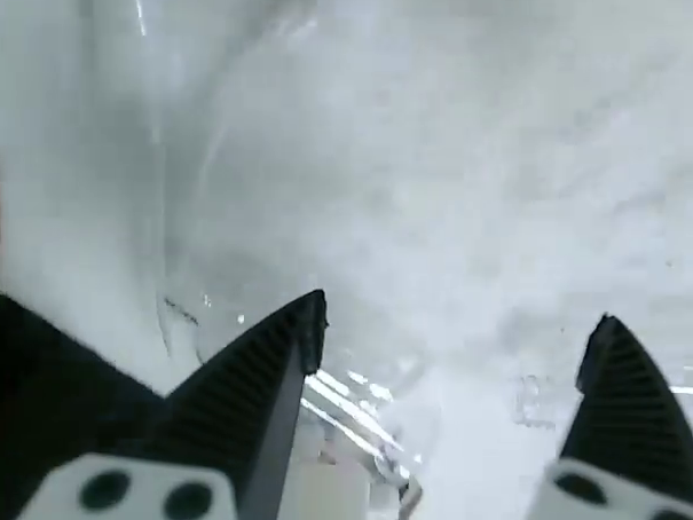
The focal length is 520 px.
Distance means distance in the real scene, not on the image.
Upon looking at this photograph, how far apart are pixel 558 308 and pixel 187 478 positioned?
0.152 meters

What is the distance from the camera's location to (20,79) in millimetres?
167

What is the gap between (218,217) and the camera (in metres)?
0.185

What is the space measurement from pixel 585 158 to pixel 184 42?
0.127m

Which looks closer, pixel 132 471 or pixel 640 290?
pixel 132 471

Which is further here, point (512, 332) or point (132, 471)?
point (512, 332)

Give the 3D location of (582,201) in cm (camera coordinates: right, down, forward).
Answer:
(7.7, -1.9, 16.7)

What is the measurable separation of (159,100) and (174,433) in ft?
0.376

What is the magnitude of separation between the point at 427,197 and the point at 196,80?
0.082m

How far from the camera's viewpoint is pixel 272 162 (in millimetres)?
171

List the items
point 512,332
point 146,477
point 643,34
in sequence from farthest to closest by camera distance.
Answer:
1. point 512,332
2. point 643,34
3. point 146,477

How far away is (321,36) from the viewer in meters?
0.150

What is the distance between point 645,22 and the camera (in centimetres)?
13.9

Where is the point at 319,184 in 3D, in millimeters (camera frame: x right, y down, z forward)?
(-9, -25, 173)

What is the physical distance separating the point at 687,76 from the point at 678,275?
6.8 centimetres

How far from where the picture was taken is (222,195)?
18.0 cm

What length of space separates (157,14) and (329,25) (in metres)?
0.050

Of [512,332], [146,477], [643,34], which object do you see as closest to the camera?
[146,477]

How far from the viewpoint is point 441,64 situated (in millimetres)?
150

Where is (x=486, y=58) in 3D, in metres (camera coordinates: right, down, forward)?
(0.040, -0.058, 0.147)

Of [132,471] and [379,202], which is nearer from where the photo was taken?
[132,471]

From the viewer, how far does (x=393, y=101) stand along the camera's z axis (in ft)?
0.515

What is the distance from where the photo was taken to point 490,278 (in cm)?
18.5
